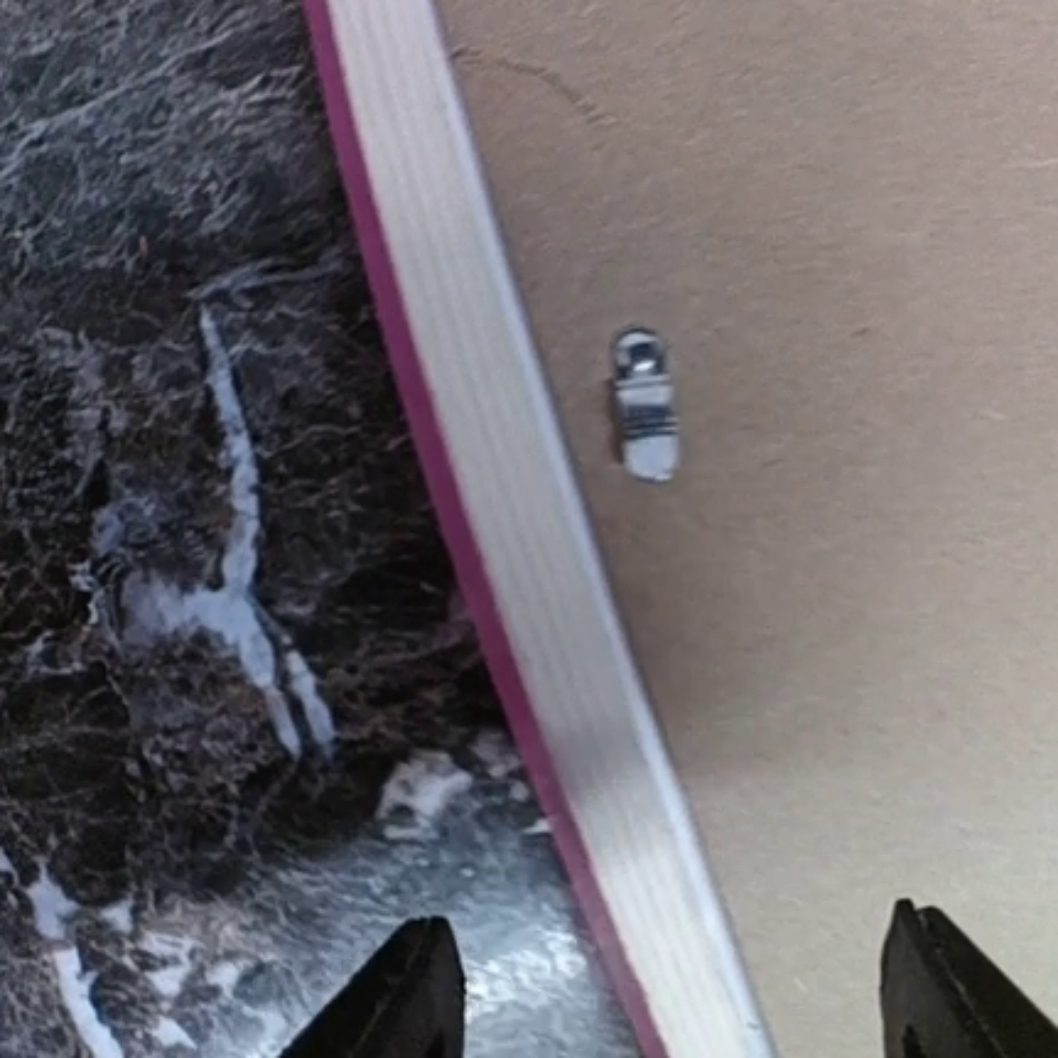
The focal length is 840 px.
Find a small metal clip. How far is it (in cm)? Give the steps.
Location: (639, 359)
Opposite edges: (636, 329), (653, 480)
Span in pixels = sqrt((653 - 636)**2 + (480 - 329)**2) = 152 px
Real span ~ 2.4 cm
Distance from the camera = focal length * real span / span in pixels = 840 * 2.4 / 152 = 13.3 cm
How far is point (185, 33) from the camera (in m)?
0.112
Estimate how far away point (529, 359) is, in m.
0.128
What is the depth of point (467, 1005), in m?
0.076
